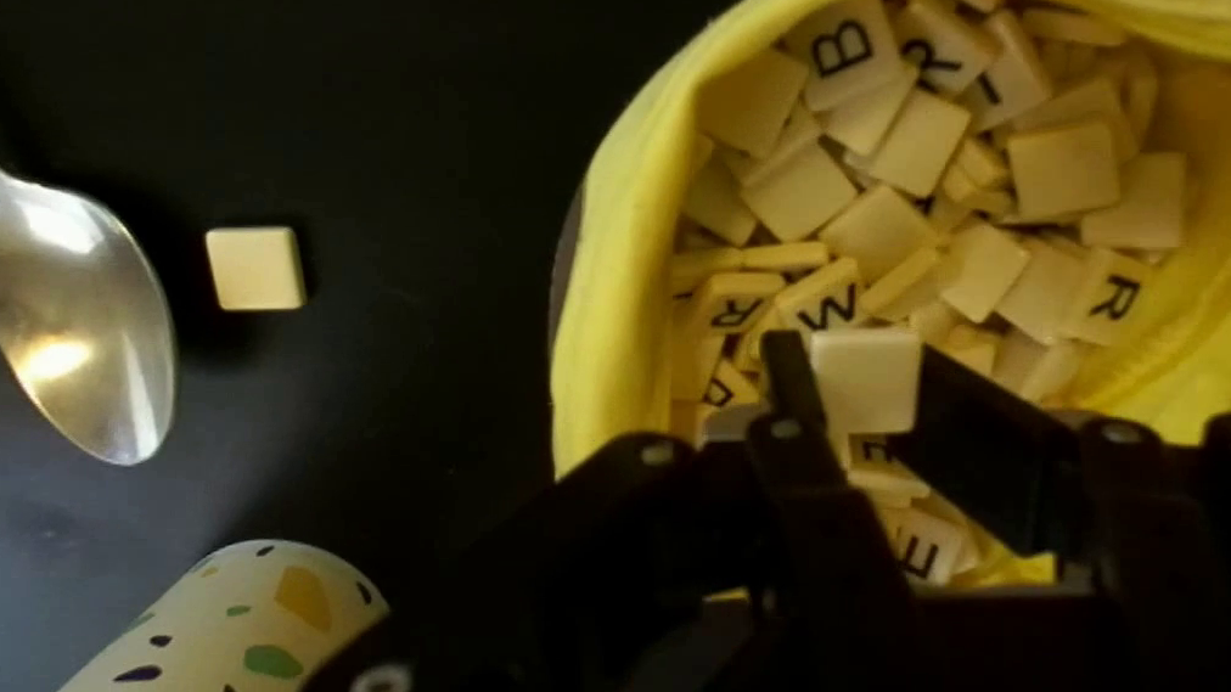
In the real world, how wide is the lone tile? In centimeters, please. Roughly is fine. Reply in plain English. 2 centimetres
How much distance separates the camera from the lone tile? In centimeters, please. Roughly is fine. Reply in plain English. Depth: 20 centimetres.
